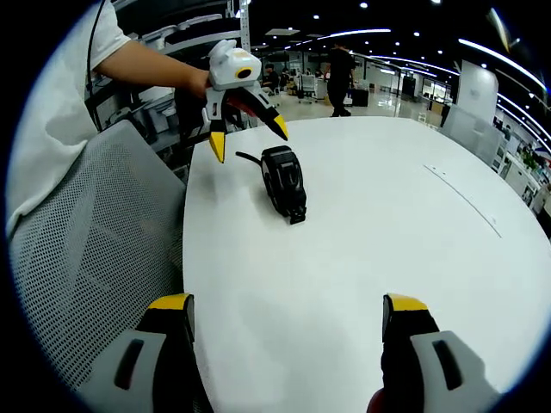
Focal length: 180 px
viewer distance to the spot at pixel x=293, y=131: 54 centimeters.
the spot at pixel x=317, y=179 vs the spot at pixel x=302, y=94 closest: The spot at pixel x=317, y=179.
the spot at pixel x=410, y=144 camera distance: 48 centimeters.
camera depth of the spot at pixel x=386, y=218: 25 centimeters.
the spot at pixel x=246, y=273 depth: 20 centimeters.
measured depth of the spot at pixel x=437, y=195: 29 centimeters.
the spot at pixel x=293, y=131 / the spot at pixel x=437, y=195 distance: 45 centimeters.
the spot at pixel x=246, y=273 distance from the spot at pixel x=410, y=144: 63 centimeters.
